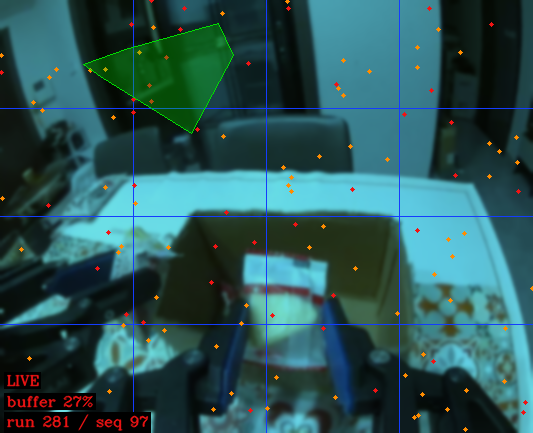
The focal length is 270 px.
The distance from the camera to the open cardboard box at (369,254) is 291 millimetres.
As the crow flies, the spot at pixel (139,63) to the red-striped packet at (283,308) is 3253 millimetres.
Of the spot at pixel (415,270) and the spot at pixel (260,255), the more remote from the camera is the spot at pixel (415,270).
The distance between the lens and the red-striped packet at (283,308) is 117 millimetres.
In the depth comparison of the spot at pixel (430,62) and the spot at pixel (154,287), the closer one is the spot at pixel (154,287).
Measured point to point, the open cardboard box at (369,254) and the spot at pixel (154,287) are 237 millimetres apart.
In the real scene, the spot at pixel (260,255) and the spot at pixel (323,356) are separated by 57 millimetres, point to point.
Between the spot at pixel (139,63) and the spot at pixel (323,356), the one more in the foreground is the spot at pixel (323,356).
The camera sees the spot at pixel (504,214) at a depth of 1293 millimetres.
